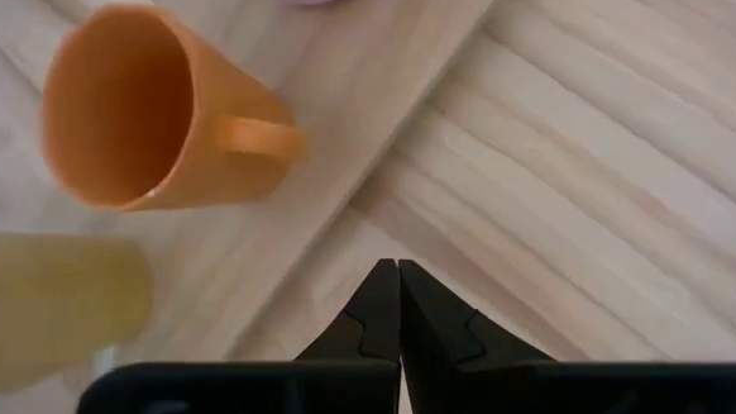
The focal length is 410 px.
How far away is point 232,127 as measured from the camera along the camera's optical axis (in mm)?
166

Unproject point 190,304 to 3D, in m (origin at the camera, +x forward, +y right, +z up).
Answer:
(0.261, -0.114, -0.062)

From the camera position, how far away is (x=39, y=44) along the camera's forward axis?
387 millimetres

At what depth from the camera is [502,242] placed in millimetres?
252

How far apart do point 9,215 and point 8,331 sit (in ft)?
0.89

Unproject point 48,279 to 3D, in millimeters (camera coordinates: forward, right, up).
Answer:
(211, -167, -38)

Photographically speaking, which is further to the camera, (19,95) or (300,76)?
(19,95)

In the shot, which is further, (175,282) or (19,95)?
(19,95)

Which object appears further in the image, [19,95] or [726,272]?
[19,95]

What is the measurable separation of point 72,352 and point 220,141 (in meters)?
0.16

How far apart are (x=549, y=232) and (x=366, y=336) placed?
21.0 cm

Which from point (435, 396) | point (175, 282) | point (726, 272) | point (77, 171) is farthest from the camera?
point (175, 282)

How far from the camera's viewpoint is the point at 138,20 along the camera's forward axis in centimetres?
17.1

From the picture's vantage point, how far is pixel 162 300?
0.877 feet

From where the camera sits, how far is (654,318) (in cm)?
22.2

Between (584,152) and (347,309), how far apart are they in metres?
0.22

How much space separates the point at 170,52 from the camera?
0.20 meters

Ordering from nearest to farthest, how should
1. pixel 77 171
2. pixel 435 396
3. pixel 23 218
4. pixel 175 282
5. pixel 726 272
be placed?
pixel 435 396, pixel 77 171, pixel 726 272, pixel 175 282, pixel 23 218

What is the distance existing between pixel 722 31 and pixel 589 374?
0.28m

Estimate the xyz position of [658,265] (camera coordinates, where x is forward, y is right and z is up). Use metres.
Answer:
(0.225, 0.161, -0.032)

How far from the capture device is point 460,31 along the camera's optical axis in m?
0.21

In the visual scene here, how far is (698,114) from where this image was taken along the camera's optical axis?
22.5 centimetres

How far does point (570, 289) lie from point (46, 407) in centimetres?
45.0
